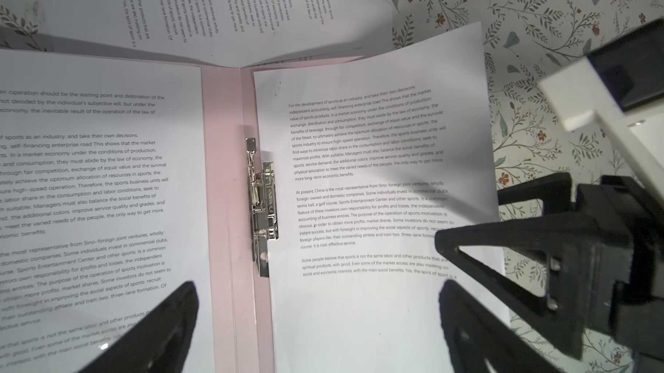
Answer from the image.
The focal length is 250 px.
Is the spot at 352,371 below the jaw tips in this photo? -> yes
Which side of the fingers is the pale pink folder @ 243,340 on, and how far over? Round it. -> left by 3 inches
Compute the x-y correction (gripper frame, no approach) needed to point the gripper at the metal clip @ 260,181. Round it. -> left by 2 inches and down by 2 inches
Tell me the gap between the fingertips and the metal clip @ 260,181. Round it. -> around 7 inches
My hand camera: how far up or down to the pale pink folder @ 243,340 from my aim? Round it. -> down by 7 inches
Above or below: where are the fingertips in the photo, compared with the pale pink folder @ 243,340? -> above
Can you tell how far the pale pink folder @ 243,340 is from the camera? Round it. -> around 9 inches
